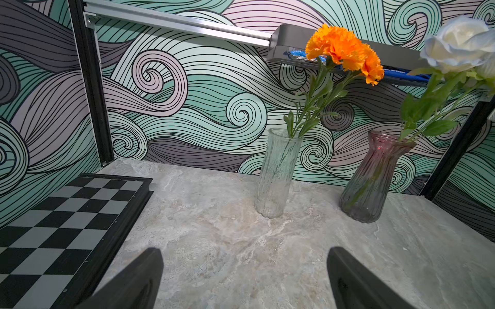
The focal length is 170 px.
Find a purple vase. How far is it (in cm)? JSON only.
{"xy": [363, 196], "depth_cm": 45.8}
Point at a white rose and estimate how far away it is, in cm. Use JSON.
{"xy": [444, 54], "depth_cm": 23.8}
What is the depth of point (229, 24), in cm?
48.9
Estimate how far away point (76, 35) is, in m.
0.428
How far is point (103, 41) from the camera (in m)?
0.482
